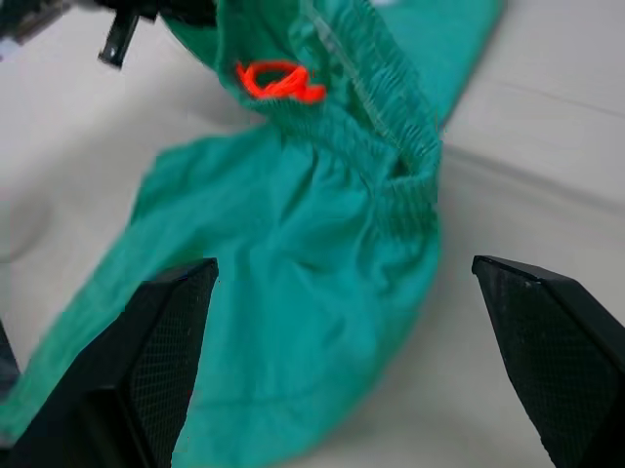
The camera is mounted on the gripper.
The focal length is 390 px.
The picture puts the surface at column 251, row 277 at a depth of 21.6 centimeters.
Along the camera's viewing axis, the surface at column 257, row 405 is 17.8 centimeters out.
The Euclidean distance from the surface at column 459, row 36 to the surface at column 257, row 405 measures 29.0 centimeters.
